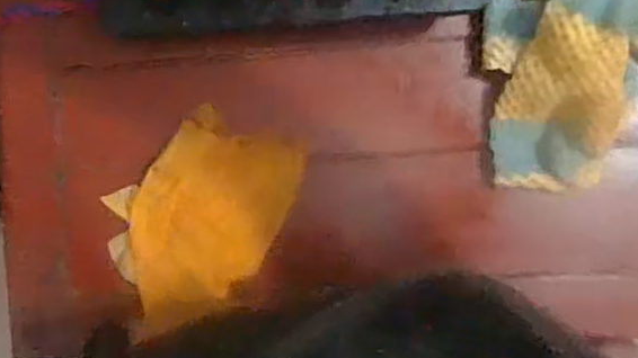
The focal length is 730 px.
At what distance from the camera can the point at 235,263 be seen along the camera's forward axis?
56.9cm

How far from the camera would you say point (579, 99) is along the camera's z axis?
1.832ft

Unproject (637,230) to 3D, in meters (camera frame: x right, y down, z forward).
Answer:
(0.263, 0.045, 0.662)

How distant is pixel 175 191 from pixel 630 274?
0.397 meters

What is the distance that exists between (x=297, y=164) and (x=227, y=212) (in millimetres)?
67

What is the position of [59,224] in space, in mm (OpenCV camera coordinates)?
(-205, 36, 549)

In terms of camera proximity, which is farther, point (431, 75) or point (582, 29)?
point (431, 75)

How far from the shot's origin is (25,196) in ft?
1.771

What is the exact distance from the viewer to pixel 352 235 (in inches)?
24.53

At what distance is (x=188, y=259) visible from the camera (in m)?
0.561

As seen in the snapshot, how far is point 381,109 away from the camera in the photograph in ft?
2.001

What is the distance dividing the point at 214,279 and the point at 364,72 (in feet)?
0.676

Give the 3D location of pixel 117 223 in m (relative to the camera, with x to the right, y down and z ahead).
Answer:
(-0.162, 0.036, 0.569)

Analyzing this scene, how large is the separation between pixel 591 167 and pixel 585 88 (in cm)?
6.1

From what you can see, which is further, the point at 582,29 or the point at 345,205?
the point at 345,205

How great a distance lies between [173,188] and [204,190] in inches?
0.98

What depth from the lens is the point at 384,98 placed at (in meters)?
0.608

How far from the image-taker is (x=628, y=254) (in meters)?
0.668

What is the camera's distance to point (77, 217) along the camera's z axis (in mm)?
555

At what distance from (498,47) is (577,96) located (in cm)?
6.6
